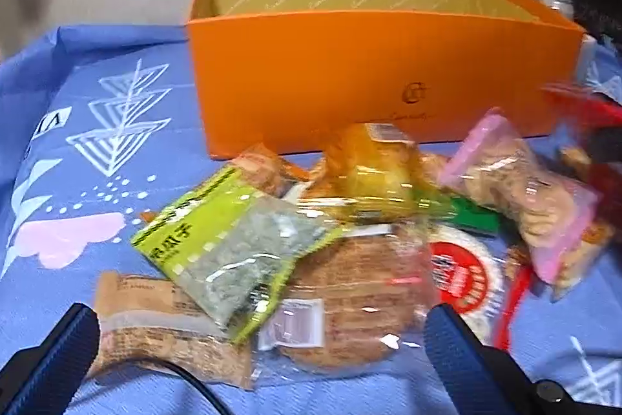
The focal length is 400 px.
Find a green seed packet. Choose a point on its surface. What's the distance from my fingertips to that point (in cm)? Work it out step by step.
Where the fingertips would meet: pixel (260, 300), depth ≈ 13.1 cm
Green seed packet: pixel (228, 249), depth ≈ 19.4 cm
Ahead = object depth - fingertip depth = 19.4 - 13.1 = 6.3 cm
Right of the fingertips ≈ -1.6 cm
Down from the fingertips ≈ -0.9 cm
Total distance = √(ahead² + right² + down²) = √(6.3² + (-1.6)² + (-0.9)²) = 6.6 cm
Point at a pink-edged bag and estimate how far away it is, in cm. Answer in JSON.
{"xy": [525, 197], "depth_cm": 19.6}
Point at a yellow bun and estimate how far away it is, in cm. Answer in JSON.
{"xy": [369, 165], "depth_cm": 21.2}
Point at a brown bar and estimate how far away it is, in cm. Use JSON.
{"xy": [151, 326], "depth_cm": 18.1}
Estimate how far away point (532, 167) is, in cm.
19.9
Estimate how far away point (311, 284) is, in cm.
18.8
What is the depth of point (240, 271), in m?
0.181
